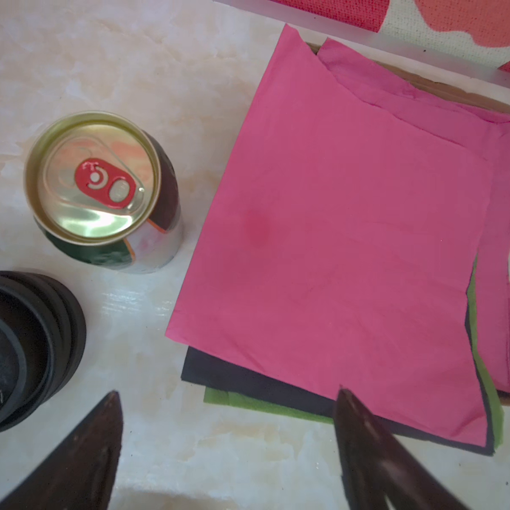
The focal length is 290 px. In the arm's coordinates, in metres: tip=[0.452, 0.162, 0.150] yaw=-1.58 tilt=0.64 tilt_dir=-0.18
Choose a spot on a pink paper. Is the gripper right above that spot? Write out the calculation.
Pink paper: pixel (323, 296)
Where the gripper would land: (209, 360)
Error right in the image ≈ 0.074 m
Error up in the image ≈ 0.032 m
Image right, in the arm's axes = (cos(yaw), sin(yaw)) = (cos(-1.58), sin(-1.58)) = (-0.009, -1.000)
Image up, in the arm's axes = (-sin(yaw), cos(yaw)) = (1.000, -0.009)
Move = error right · image right + error up · image up = 0.074 · (-0.009, -1.000) + 0.032 · (1.000, -0.009) = (0.031, -0.074) m
Target = tip + move = (0.452, 0.162) + (0.031, -0.074) = (0.483, 0.088) m
Length of the move = √(0.031² + (-0.074)²) = 0.080 m
Lined up (within 0.02 m)? 0.080 ≥ 0.02, so no
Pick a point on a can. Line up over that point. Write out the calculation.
Can: pixel (100, 172)
Where the gripper would land: (209, 360)
Error right in the image ≈ -0.049 m
Error up in the image ≈ 0.081 m
Image right, in the arm's axes = (cos(yaw), sin(yaw)) = (cos(-1.58), sin(-1.58)) = (-0.009, -1.000)
Image up, in the arm's axes = (-sin(yaw), cos(yaw)) = (1.000, -0.009)
Move = error right · image right + error up · image up = -0.049 · (-0.009, -1.000) + 0.081 · (1.000, -0.009) = (0.081, 0.048) m
Target = tip + move = (0.452, 0.162) + (0.081, 0.048) = (0.533, 0.210) m
Length of the move = √(0.081² + 0.048²) = 0.094 m
Lined up before the move (within 0.02 m)? 0.094 ≥ 0.02, so no
